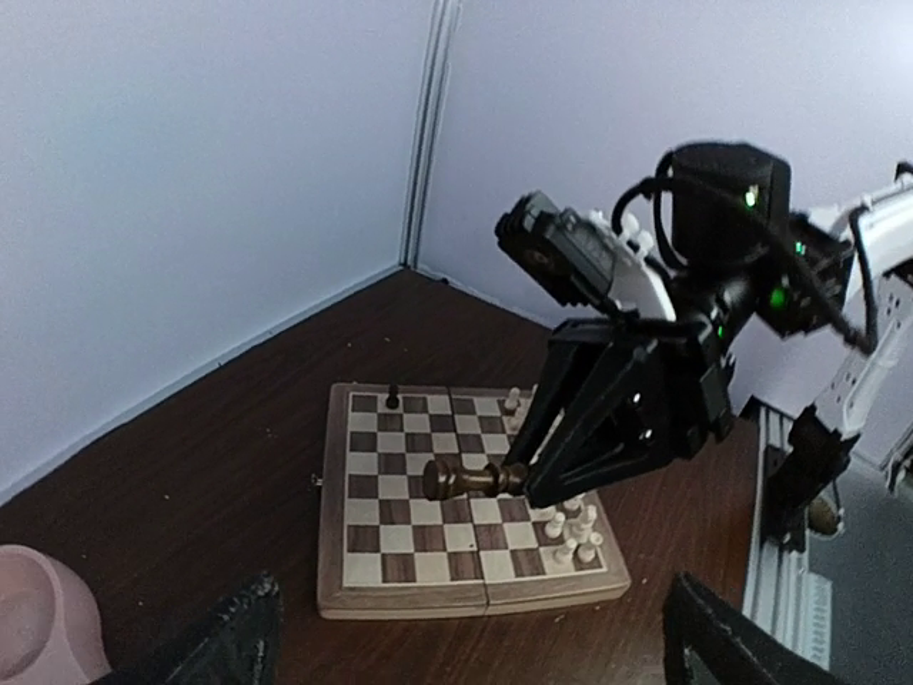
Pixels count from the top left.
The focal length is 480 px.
<question>how much do we shift the wrist sideways to center the fingers on the board at pixel x=428, y=592
In millimetres, please.</question>
<answer>left by 38</answer>
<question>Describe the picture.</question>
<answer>A black robotic gripper on a white arm holds a dark brown chess piece over a chessboard, with light pieces along the board's right side and a pink container at the lower left.</answer>
<question>Distance the end effector must still advance to come level with the board at pixel x=428, y=592 in millimetres? Number only.</question>
<answer>194</answer>
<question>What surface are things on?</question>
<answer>A dark brown tabletop</answer>
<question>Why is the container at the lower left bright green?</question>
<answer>It isn't green; the container at the lower left is pale pink.</answer>
